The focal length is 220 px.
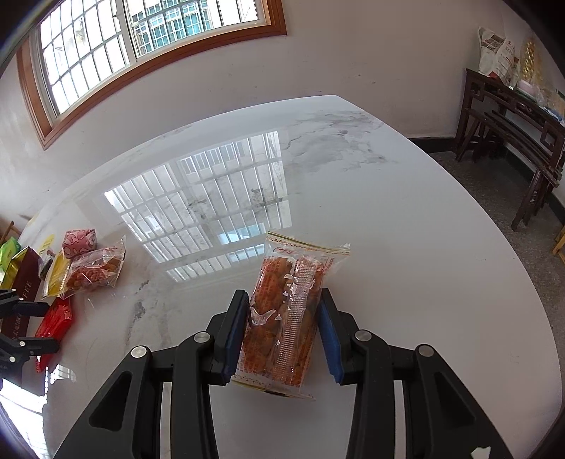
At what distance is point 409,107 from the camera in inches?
40.44

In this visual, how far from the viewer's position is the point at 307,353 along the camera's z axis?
0.300 feet

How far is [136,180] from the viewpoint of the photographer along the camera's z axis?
28.8 centimetres

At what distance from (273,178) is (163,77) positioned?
3.239 ft

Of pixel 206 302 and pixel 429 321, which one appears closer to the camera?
pixel 429 321

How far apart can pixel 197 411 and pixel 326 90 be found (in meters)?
1.222

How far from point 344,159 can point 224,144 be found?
18.0cm

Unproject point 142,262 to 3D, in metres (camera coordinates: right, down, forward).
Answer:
(-0.125, 0.021, 0.167)

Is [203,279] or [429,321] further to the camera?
[203,279]

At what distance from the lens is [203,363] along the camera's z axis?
0.064m

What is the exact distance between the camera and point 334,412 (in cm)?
8.3

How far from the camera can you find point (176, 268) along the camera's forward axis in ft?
0.515

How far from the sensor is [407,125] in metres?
1.128

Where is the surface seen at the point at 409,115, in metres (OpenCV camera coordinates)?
(0.838, -0.810, 1.073)

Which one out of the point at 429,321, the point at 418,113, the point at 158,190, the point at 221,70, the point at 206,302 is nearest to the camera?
the point at 429,321

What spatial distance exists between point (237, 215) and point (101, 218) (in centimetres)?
23.4

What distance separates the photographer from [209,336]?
0.242 ft

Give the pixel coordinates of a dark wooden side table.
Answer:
(512, 117)
